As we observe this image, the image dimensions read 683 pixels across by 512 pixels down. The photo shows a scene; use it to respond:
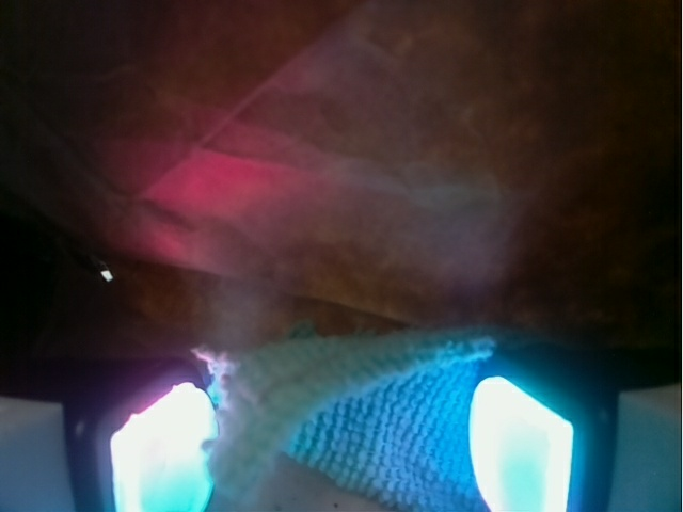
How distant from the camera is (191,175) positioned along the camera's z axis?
0.081 metres

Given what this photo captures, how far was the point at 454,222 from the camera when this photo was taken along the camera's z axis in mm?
83

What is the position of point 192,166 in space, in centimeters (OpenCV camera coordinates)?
(-3.0, -2.2, 8.0)

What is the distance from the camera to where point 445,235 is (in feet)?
0.273

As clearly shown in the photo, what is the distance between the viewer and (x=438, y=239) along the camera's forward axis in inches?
3.28

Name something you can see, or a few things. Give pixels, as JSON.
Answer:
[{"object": "blue cloth", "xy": [374, 415]}]

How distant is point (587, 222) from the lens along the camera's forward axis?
0.078m

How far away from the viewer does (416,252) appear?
8.3 cm

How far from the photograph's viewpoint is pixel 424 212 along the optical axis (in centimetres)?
8.4

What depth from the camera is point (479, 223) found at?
83 millimetres
